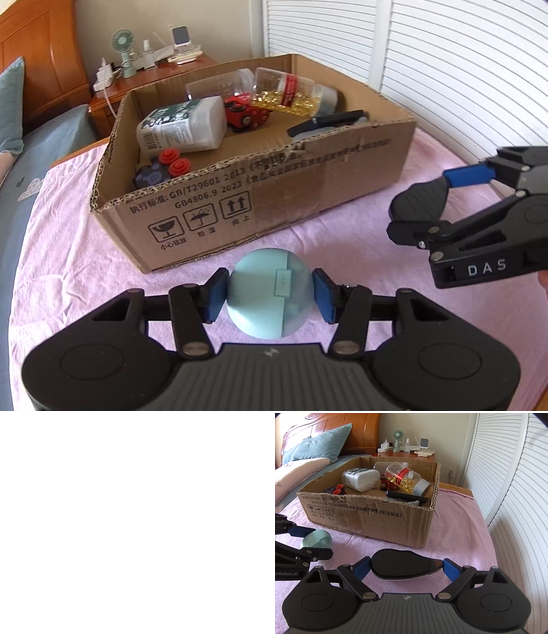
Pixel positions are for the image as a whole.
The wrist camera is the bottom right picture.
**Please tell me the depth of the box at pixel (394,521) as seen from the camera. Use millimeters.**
162

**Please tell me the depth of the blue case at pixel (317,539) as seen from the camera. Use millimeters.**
155

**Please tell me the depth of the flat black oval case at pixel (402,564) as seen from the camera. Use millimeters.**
127

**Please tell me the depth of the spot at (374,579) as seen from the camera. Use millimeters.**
156

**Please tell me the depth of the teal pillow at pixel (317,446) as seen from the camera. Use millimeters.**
691

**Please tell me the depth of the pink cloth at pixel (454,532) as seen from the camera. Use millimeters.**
229

